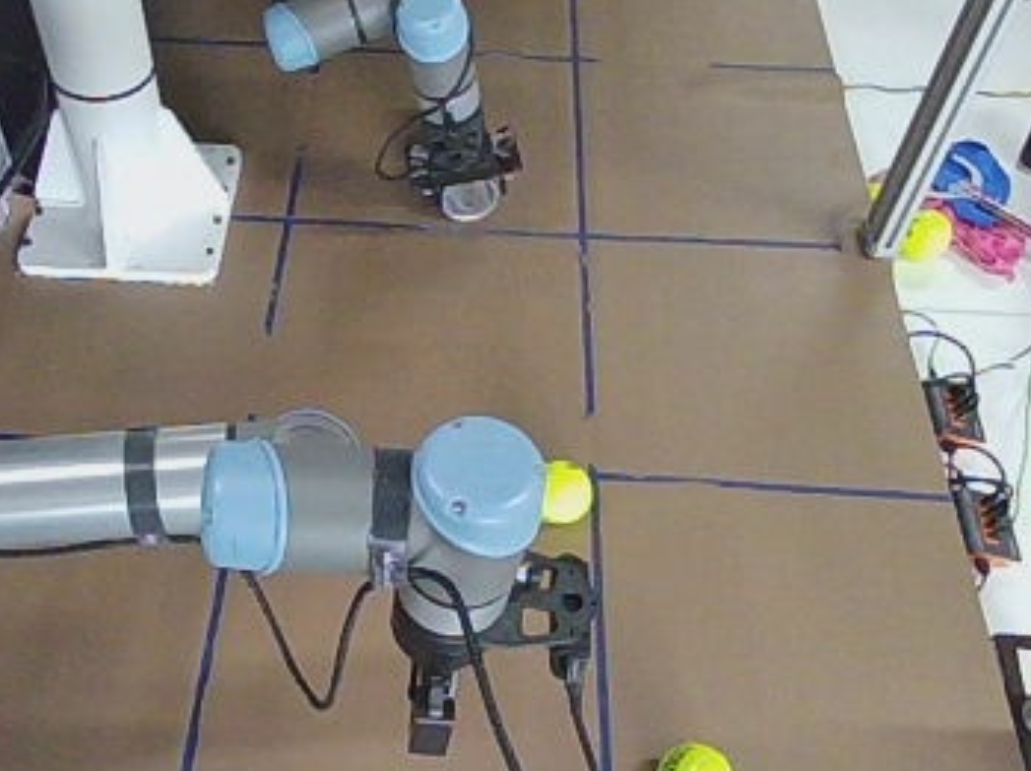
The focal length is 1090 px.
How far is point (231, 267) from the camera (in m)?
1.427
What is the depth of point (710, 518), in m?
1.203
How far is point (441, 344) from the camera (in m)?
1.354
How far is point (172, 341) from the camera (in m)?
1.354
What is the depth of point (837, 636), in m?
1.122
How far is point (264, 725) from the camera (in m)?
1.066
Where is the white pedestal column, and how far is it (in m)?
(119, 193), 1.368 m
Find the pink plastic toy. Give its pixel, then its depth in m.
(979, 240), 1.574 m
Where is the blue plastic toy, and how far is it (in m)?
(973, 166), 1.685 m
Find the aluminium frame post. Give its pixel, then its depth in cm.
(999, 1), 113.6 cm
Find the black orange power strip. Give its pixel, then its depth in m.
(988, 521), 1.281 m
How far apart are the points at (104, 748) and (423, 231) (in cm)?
79.3
